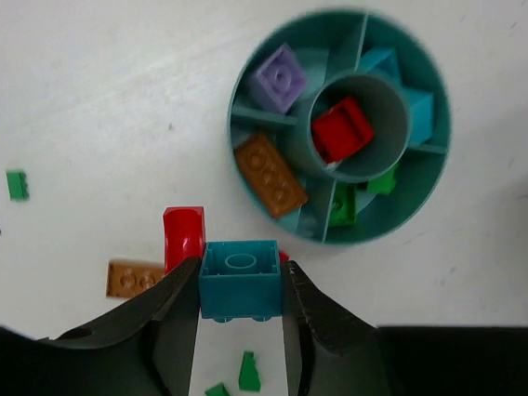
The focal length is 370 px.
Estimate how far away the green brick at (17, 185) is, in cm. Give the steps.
Real size ≈ 2.4 cm
Edge pixels: (15, 171), (19, 200)
Apparent size = √((19 − 15)² + (200 − 171)²) = 29 px
Distance from the camera = focal length × real size / apparent size = 370 × 2.4 / 29 = 30.6 cm
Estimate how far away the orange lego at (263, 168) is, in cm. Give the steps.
Real size ≈ 6.4 cm
Edge pixels: (245, 142), (292, 210)
Apparent size = √((292 − 245)² + (210 − 142)²) = 83 px
Distance from the camera = focal length × real size / apparent size = 370 × 6.4 / 83 = 28.5 cm
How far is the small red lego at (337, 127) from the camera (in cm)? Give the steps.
Real size ≈ 3.2 cm
Edge pixels: (327, 112), (354, 152)
Apparent size = √((354 − 327)² + (152 − 112)²) = 48 px
Distance from the camera = focal length × real size / apparent size = 370 × 3.2 / 48 = 24.7 cm
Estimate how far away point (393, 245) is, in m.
0.350
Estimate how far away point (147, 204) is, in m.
0.314
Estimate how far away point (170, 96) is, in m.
0.304
